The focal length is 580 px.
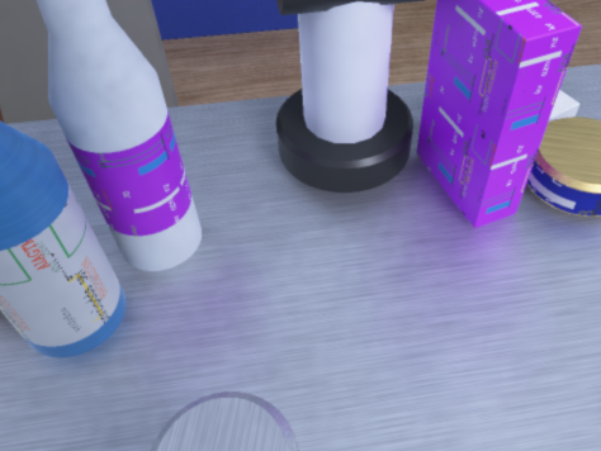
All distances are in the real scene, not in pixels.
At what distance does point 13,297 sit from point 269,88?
65.66 inches

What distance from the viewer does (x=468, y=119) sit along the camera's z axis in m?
0.386

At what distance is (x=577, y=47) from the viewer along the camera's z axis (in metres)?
1.995

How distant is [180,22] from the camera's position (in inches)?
81.66

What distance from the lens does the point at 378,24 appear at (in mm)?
373

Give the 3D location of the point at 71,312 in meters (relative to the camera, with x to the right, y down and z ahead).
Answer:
(-0.134, 0.051, 0.350)

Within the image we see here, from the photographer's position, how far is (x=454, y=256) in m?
0.413

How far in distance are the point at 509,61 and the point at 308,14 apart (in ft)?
0.437

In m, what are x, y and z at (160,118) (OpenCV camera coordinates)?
(-0.081, -0.062, 0.340)

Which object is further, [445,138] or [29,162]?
[445,138]

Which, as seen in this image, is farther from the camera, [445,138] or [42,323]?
[445,138]

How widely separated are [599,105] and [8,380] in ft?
1.708

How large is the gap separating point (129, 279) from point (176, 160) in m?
0.100

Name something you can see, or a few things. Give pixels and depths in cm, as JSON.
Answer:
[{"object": "box", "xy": [490, 85], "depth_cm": 34.9}, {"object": "bottle", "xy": [107, 96], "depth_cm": 30.9}]

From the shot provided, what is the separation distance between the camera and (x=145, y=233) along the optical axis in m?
0.388

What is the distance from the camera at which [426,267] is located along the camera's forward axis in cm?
40.8

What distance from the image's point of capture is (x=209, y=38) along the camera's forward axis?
6.960 feet
